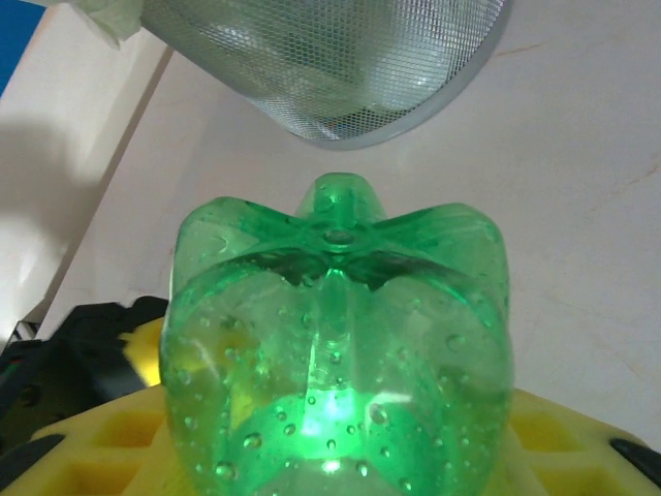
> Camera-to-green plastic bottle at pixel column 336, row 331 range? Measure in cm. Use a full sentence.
Relative to the camera, the green plastic bottle at pixel column 336, row 331 sits at a depth of 5.5 cm.
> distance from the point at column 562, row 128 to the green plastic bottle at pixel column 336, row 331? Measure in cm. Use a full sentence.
A straight line from the point at column 562, row 128 to the green plastic bottle at pixel column 336, row 331 would be 23.3 cm long.
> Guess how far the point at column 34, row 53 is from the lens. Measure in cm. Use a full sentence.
The camera sees the point at column 34, row 53 at a depth of 48.4 cm.
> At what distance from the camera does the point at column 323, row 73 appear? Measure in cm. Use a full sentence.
Along the camera's viewing axis, the point at column 323, row 73 is 24.4 cm out.
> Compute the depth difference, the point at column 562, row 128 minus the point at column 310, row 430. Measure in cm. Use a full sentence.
The additional distance from the camera to the point at column 562, row 128, beyond the point at column 310, row 430, is 17.6 cm.
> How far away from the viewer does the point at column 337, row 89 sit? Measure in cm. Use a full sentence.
The scene depth at the point at column 337, row 89 is 25.5 cm.
